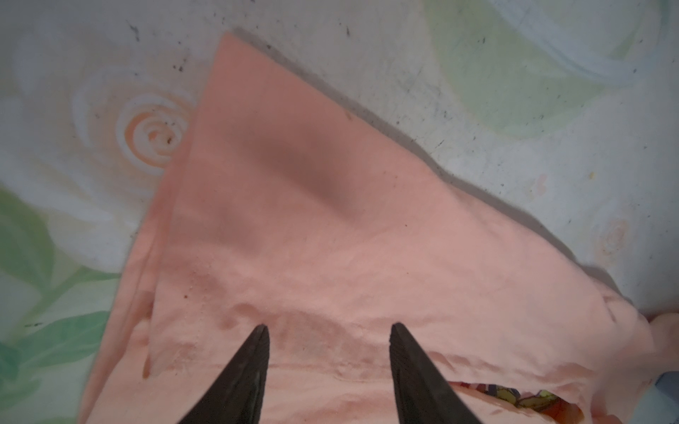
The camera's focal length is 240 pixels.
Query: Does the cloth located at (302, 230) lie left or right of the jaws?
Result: left
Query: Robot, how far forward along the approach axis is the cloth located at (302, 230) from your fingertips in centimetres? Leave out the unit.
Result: 5.2
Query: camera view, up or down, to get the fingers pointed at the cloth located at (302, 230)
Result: up
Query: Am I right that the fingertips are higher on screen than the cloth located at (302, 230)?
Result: no
